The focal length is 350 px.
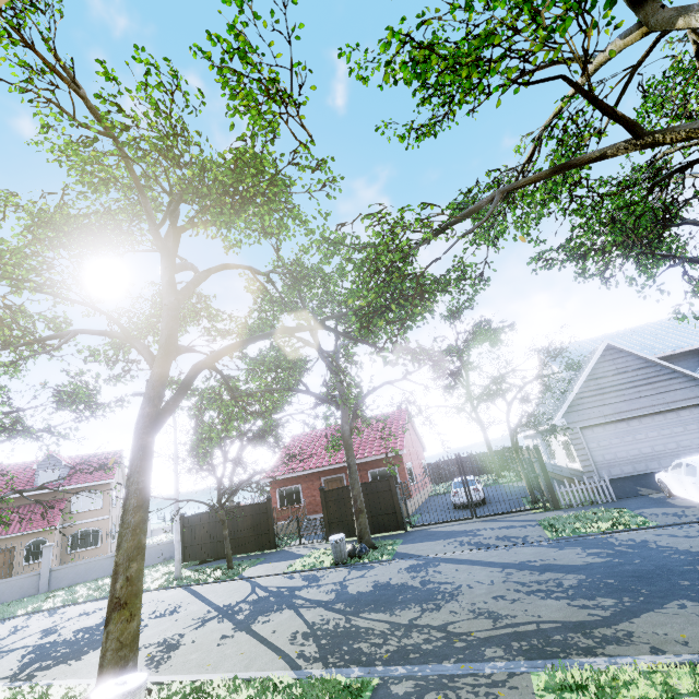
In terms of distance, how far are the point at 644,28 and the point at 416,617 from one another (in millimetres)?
12293

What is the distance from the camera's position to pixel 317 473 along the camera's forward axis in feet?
79.9

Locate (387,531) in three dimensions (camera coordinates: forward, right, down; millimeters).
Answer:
(16703, 1801, 8691)

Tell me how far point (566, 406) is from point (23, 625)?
979 inches

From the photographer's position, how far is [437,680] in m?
5.29

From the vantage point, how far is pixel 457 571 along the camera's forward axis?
995cm

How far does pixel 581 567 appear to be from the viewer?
27.8 ft

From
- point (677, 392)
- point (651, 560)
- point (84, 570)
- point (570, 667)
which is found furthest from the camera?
point (84, 570)

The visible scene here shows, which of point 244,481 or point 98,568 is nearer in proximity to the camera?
point 244,481

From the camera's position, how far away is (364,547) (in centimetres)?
1365

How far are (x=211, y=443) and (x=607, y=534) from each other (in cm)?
1254

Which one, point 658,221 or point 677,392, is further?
point 677,392

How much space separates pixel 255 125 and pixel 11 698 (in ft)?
42.2

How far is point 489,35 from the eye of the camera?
5.26 meters

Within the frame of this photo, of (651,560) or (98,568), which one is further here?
(98,568)

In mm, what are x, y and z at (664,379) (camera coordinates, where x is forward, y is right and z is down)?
(16125, 14538, 1386)

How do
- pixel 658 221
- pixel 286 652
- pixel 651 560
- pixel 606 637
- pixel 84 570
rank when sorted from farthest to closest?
pixel 84 570, pixel 658 221, pixel 651 560, pixel 286 652, pixel 606 637

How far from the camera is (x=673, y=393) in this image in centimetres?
1589

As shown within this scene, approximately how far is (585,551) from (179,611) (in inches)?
495

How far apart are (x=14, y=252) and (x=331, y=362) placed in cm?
1276

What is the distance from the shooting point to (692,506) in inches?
451

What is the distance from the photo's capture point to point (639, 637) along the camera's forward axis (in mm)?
5383

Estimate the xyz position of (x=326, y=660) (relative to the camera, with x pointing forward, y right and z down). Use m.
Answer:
(6.57, -0.44, 5.84)
